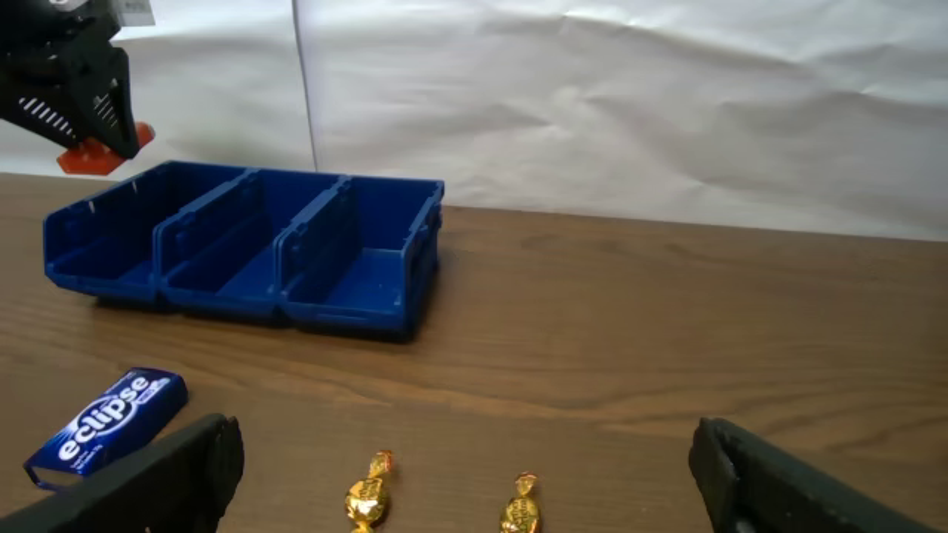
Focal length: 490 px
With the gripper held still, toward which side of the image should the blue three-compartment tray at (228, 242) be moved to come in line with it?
right
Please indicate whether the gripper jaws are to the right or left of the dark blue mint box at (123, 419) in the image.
right
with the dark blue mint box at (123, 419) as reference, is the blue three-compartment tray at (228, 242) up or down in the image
up
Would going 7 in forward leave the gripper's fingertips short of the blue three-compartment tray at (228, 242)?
yes
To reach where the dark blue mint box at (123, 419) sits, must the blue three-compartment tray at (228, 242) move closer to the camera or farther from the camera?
closer
